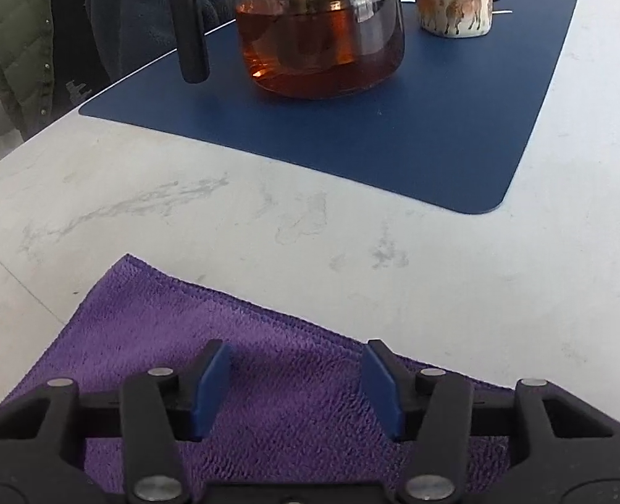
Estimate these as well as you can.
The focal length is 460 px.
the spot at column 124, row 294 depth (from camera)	20.6 centimetres
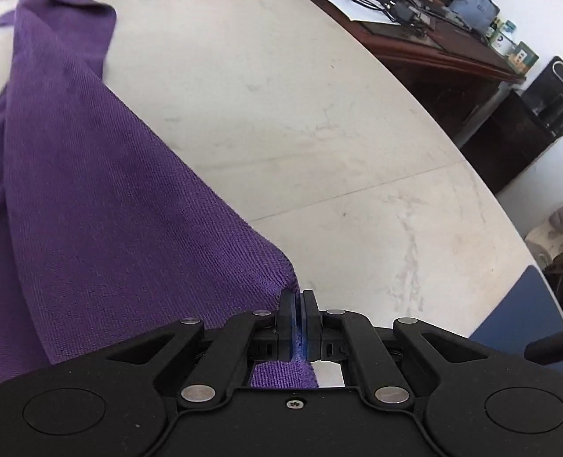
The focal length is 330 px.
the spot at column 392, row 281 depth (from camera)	23.0 centimetres
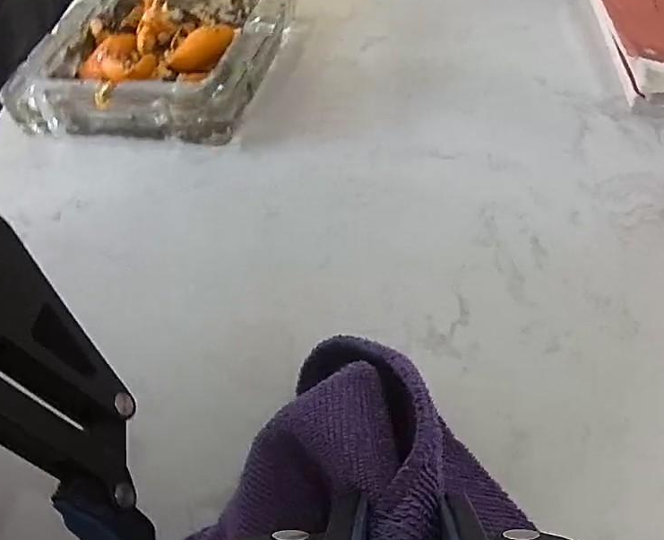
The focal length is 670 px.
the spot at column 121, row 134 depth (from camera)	34.3 centimetres
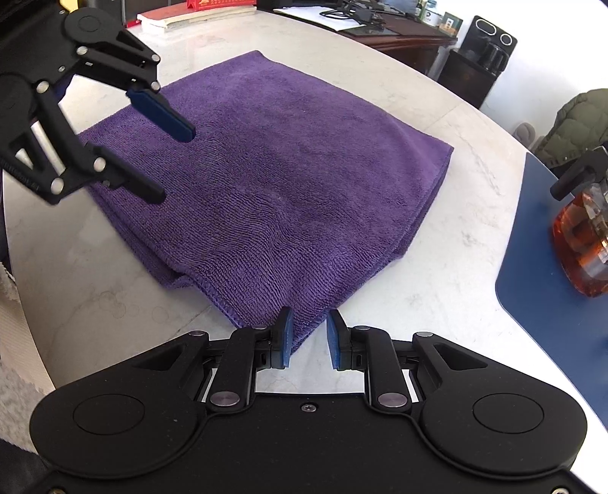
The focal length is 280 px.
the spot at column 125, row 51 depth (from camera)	12.2 centimetres
